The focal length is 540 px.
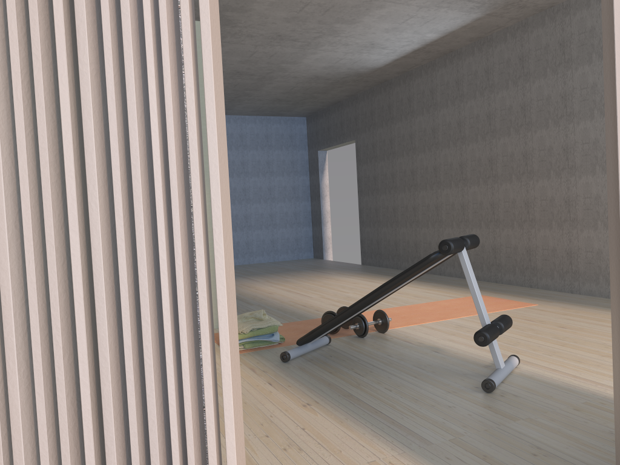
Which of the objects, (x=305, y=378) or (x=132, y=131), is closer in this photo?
(x=132, y=131)

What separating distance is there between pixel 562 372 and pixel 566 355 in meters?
0.33

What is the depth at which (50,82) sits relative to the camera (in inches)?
29.7

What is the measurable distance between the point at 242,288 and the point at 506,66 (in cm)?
399

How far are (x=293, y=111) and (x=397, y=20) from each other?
4636 mm

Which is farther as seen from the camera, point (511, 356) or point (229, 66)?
point (229, 66)

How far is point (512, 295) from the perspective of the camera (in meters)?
5.24

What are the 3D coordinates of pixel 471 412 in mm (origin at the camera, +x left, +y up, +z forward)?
(-718, -796, 2381)

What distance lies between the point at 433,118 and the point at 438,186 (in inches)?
34.5

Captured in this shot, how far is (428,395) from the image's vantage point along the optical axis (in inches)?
103

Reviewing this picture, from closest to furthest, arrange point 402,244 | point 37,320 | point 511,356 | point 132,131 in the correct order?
point 37,320, point 132,131, point 511,356, point 402,244

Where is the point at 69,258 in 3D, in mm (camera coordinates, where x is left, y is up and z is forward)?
(350, -38, 783)

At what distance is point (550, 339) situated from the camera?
3538 mm

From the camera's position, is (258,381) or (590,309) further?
(590,309)

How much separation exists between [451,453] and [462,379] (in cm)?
88

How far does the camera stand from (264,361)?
11.1ft

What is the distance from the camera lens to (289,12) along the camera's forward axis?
4.95 metres

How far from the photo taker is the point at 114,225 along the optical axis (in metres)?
0.81

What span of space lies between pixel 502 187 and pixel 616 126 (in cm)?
489

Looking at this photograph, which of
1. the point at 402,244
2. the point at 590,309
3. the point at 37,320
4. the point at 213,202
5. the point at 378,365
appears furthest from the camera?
the point at 402,244

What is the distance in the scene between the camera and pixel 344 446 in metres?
2.10

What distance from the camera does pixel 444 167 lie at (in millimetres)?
6781

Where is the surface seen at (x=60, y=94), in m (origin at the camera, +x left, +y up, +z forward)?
(0.35, 0.19, 0.75)
